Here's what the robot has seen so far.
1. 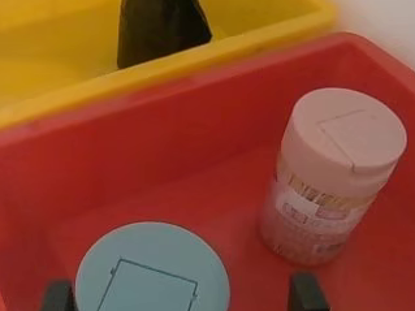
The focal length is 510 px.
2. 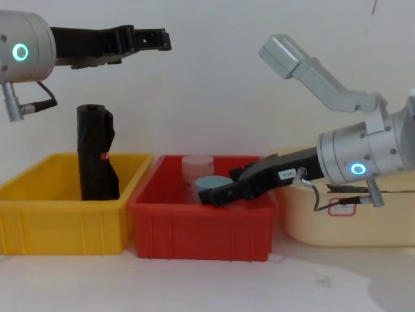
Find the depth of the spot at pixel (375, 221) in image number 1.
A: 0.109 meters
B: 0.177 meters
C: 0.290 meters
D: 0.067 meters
C
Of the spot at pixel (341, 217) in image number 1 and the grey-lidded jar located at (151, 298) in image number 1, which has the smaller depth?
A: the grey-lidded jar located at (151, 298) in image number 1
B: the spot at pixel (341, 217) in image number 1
A
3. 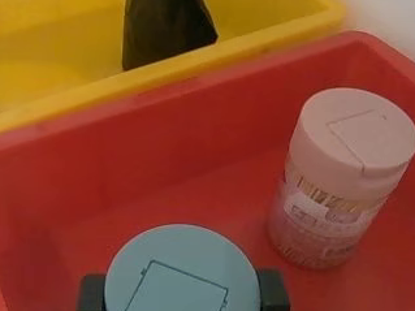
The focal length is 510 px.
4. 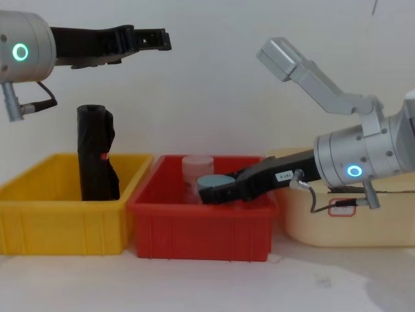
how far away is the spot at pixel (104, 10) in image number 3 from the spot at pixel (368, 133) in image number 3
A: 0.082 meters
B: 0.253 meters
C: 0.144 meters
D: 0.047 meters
B
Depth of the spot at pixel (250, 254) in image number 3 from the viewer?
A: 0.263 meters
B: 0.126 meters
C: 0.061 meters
A
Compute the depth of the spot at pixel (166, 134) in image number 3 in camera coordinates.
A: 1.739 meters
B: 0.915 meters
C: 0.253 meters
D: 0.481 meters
C
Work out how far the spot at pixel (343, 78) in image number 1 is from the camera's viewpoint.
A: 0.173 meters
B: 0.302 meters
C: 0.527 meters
B
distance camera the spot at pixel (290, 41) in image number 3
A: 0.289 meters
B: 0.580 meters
A
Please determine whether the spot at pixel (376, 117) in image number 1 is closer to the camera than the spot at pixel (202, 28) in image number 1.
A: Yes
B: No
A
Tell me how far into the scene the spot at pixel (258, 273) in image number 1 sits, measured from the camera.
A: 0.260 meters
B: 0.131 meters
A
